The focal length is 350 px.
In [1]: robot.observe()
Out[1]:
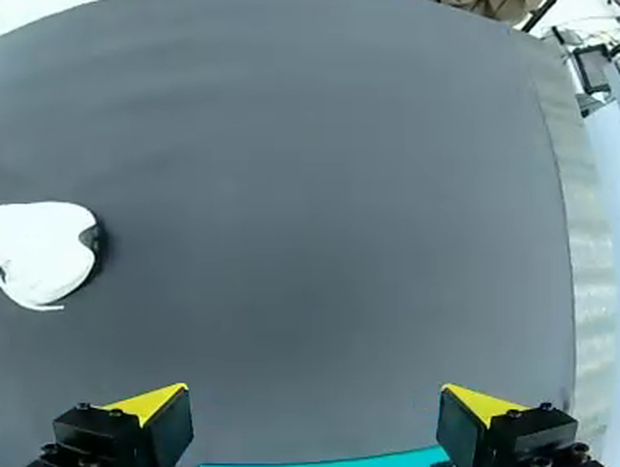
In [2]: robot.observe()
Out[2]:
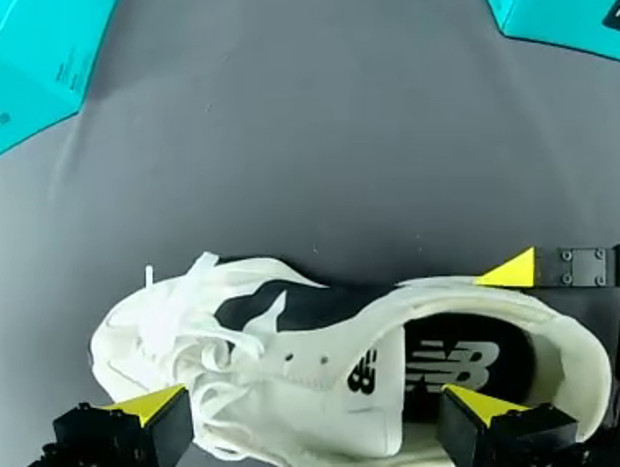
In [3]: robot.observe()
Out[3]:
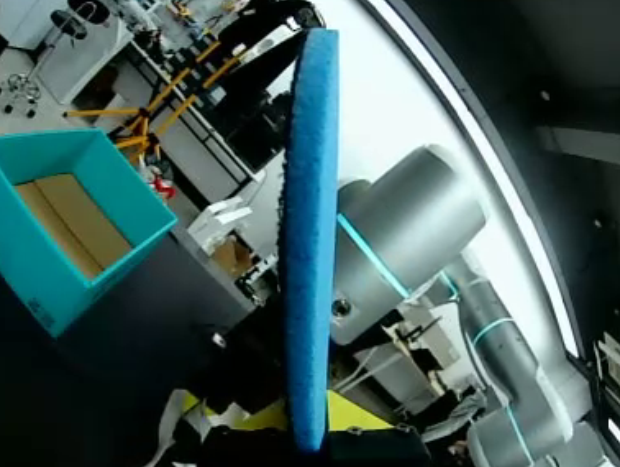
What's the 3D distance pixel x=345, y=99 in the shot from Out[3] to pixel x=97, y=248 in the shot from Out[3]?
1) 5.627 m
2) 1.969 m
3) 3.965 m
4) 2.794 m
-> 4) 2.794 m
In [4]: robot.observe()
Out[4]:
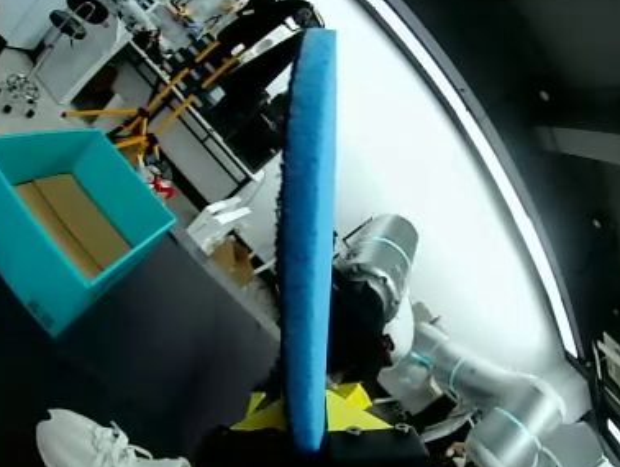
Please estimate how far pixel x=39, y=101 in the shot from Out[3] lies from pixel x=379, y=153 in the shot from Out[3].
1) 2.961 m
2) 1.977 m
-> 1) 2.961 m
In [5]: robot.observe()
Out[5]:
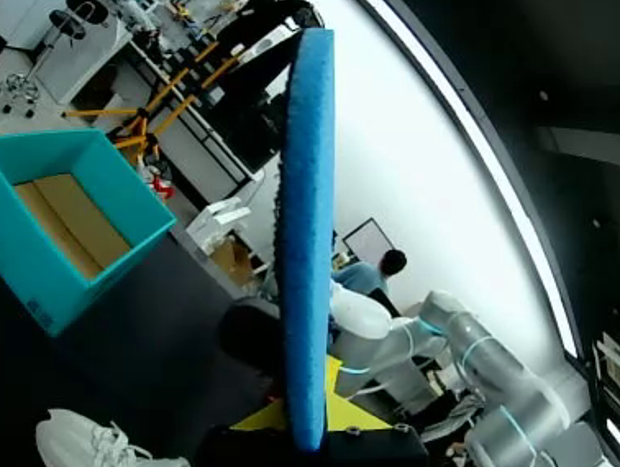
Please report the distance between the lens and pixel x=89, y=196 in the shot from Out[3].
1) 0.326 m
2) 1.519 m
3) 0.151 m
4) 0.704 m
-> 4) 0.704 m
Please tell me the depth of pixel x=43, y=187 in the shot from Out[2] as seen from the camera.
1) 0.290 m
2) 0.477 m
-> 1) 0.290 m
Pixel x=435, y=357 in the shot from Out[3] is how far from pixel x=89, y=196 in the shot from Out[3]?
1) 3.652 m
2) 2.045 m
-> 1) 3.652 m
